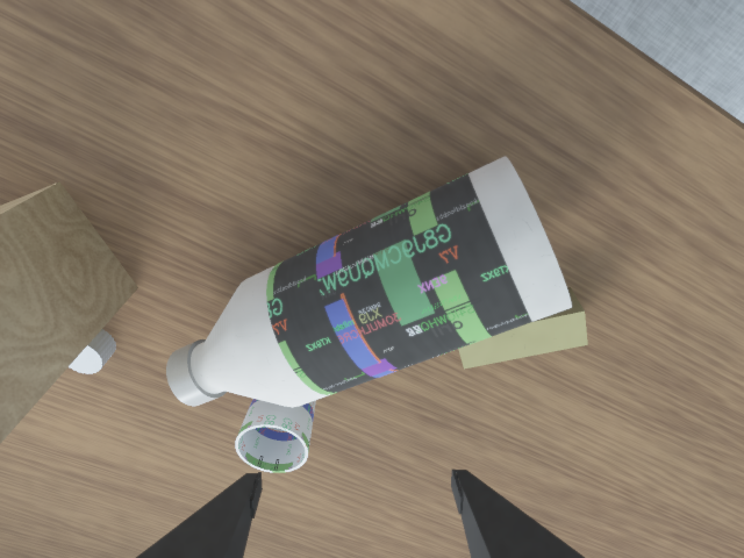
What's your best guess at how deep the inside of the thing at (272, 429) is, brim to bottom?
1.6 in

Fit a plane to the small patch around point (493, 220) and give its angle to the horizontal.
46 deg

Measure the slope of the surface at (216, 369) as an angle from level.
38 deg

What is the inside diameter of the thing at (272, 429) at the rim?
1.4 in

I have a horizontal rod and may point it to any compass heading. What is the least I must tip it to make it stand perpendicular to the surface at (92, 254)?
0 deg

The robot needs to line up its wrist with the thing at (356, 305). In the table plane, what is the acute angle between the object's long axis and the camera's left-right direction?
28 deg

